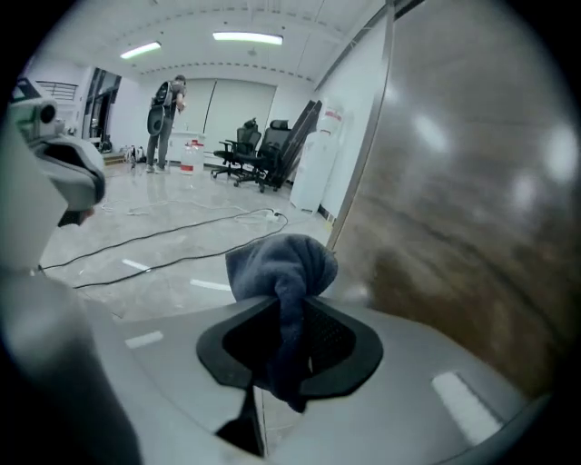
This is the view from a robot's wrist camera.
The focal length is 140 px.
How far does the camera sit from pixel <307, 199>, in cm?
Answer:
144.1 centimeters
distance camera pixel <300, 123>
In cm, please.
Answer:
192.5 centimeters
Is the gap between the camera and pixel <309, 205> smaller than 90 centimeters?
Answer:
No
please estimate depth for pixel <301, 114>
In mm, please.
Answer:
1876 millimeters
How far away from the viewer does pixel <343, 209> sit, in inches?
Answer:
6.5 inches
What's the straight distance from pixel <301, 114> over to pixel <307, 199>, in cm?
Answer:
162.9 centimeters
